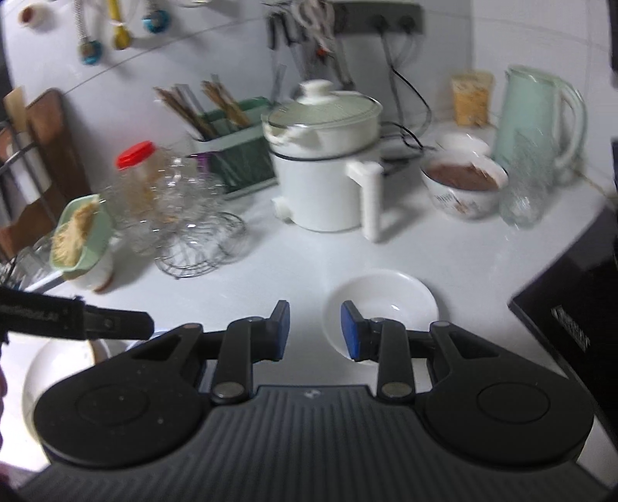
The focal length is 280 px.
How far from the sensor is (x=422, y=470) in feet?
0.11

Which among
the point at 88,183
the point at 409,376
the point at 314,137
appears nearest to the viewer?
the point at 409,376

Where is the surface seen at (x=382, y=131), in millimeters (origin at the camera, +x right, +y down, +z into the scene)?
(182, -280, 705)

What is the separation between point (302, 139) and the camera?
0.34 metres

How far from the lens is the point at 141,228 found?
1.462 ft

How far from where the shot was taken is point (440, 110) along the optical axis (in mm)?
738

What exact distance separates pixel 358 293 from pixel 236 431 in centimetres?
28.5

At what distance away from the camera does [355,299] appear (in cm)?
31.8

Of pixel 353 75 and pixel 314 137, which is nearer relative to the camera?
pixel 314 137

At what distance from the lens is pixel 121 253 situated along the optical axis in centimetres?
48.8

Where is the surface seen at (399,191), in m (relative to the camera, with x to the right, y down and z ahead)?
(0.158, -0.084, 0.506)

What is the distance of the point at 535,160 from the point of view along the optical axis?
0.33 metres

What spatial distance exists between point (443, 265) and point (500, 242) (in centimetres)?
11.5

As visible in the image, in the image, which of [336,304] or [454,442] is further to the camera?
[336,304]

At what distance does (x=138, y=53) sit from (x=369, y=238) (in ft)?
1.87

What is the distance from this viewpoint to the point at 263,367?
287mm

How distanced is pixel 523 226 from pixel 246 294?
1.479 feet
